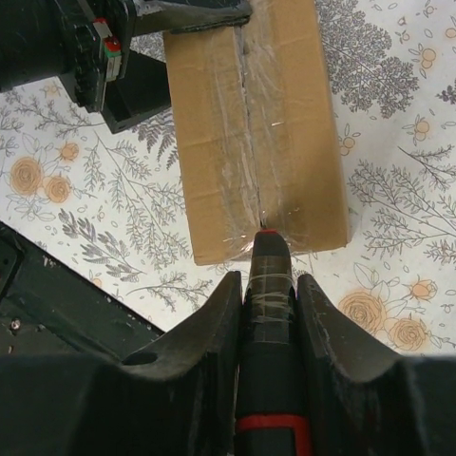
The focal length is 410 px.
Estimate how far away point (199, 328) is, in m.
0.10
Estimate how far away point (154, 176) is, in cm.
38.8
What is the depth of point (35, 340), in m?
0.41
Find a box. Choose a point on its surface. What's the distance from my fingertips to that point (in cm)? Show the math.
Where the fingertips would meet: at (270, 283), depth ≈ 14.9 cm
Box: at (247, 71), depth ≈ 24.6 cm
Forward = object depth − fingertip depth = 24.6 − 14.9 = 9.7 cm
Right of the fingertips ≈ -1.4 cm
Down from the fingertips ≈ -11.5 cm
Distance = √(forward² + right² + down²) = √(9.7² + (-1.4)² + (-11.5)²) = 15.1 cm
